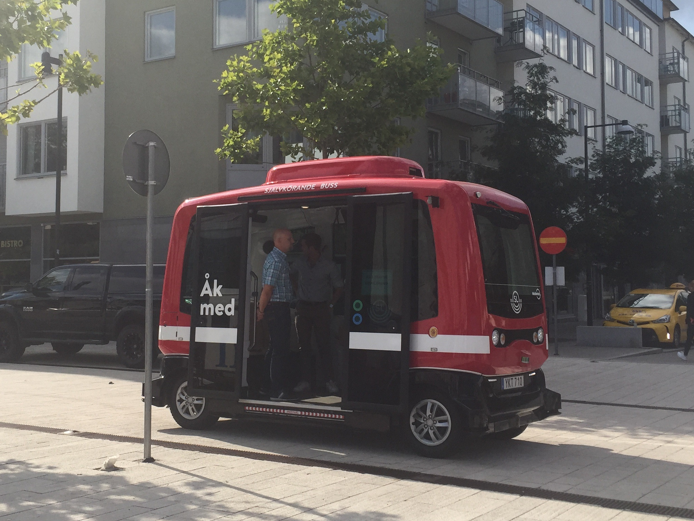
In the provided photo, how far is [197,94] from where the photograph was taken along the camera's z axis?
80.9 feet

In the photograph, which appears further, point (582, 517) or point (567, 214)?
point (567, 214)

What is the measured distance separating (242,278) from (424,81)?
8.08 meters

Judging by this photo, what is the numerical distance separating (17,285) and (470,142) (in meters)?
16.2

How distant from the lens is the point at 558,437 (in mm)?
9160

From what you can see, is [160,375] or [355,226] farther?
[160,375]

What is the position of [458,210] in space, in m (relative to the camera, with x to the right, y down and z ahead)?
(1.01, -0.45, 7.85)

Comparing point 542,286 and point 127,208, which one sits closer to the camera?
point 542,286

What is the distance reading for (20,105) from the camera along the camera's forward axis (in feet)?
36.5

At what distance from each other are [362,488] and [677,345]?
63.8 feet

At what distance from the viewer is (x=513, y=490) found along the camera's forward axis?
6.51 meters

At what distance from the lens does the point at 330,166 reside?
904cm

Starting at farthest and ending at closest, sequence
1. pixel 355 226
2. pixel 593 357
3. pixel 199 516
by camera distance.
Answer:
1. pixel 593 357
2. pixel 355 226
3. pixel 199 516

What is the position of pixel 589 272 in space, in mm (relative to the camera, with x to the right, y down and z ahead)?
(7780, 376, 27895)

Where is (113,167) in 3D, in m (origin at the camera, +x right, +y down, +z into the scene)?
(-7.13, -2.85, 26.57)

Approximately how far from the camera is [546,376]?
15.3 meters

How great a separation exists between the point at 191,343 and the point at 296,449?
5.74 feet

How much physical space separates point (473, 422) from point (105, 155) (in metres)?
21.5

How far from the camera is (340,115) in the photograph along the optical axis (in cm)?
1583

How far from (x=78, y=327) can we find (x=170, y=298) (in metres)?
8.50

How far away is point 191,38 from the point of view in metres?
24.8

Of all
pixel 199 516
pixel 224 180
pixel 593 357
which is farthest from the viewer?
pixel 224 180

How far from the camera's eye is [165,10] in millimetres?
25545
